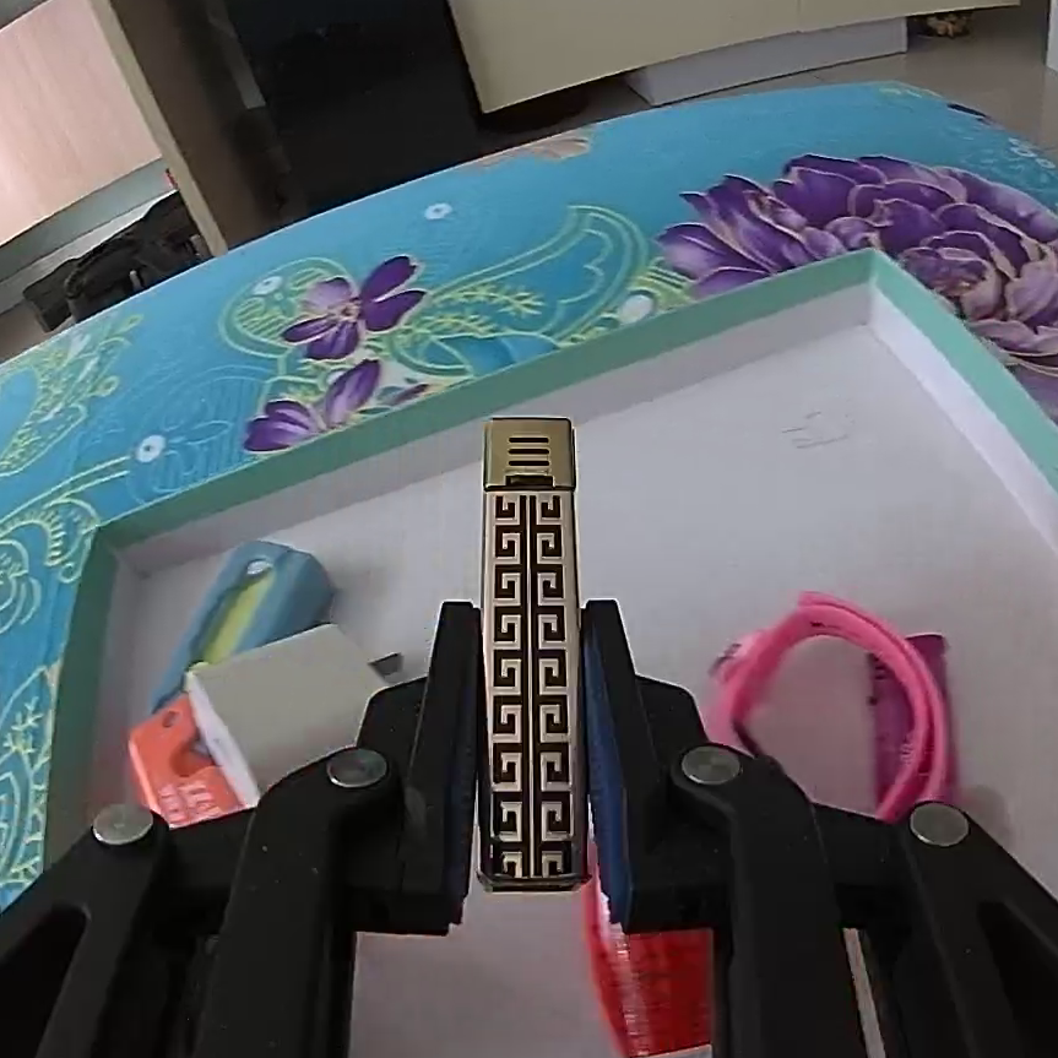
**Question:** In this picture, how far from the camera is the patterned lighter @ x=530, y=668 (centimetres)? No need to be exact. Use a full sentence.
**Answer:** The depth of the patterned lighter @ x=530, y=668 is 11 centimetres.

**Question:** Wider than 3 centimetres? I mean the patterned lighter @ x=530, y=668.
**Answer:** No.

